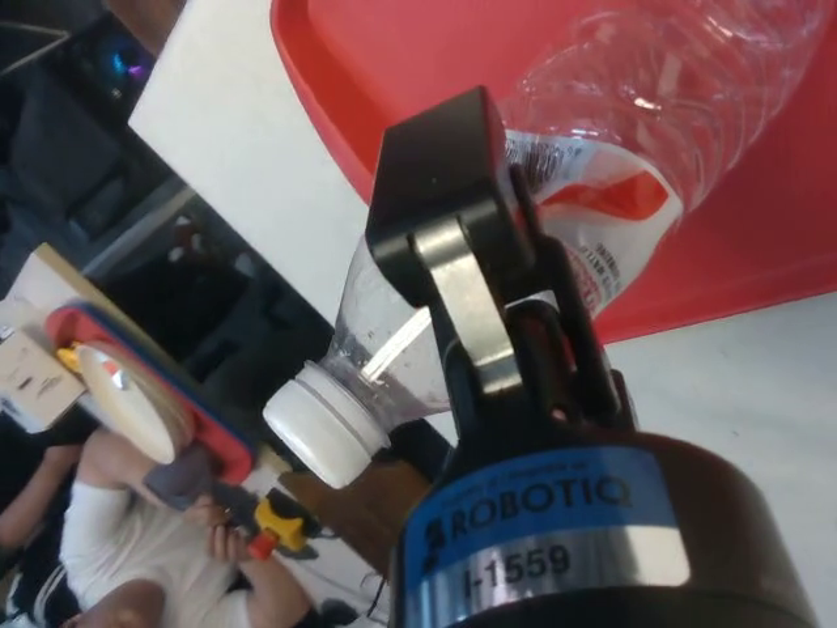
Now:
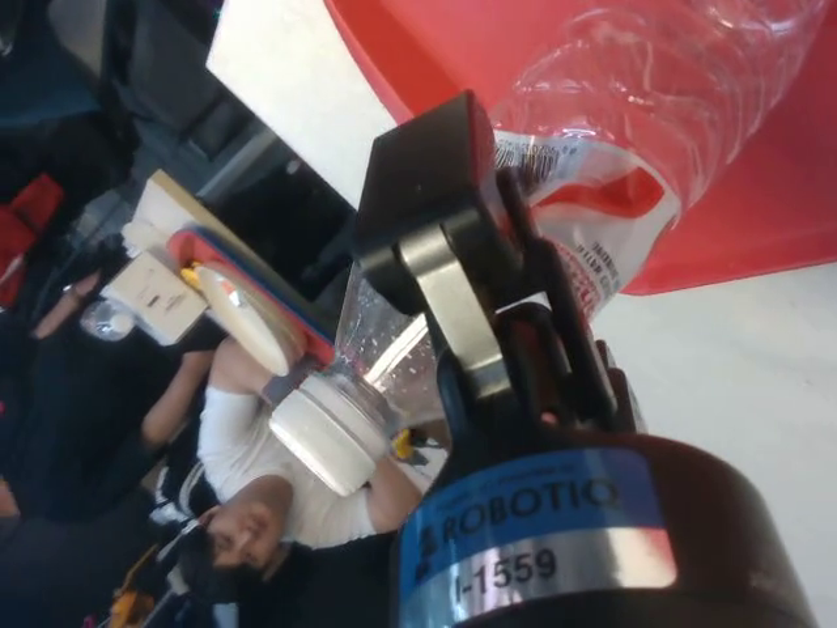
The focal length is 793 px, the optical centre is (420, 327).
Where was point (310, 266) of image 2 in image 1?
[192, 354]
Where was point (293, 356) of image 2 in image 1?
[180, 441]
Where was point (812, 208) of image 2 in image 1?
[752, 258]
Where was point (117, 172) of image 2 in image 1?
out of view
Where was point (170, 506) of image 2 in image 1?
[22, 618]
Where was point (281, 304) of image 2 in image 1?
[172, 385]
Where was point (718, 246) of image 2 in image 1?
[657, 299]
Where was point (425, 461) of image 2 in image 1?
[315, 554]
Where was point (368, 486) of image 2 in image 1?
[248, 586]
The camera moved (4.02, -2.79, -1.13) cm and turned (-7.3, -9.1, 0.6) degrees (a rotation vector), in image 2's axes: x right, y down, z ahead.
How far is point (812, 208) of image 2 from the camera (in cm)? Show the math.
Match in image 1: (752, 258)
Lens distortion: small
Corrected for the turn = (752, 258) rotated by (7.3, 9.1, -0.6) degrees = (920, 139)
Disparity in x = 920 − 812 = 108 px
Pixels from centre = 920 − 420 = 500 px
Depth = (focal length × move right − pixels from centre × move ahead) / disparity = (793 × 4.02 − 500 × (-1.13)) / 108 = (3187.86 − (-565)) / 108 = 3752.86 / 108 = 34.7 cm
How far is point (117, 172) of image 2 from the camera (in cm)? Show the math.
Match in image 1: out of view, so can't triangulate
Estimated depth ≈ 244.5 cm
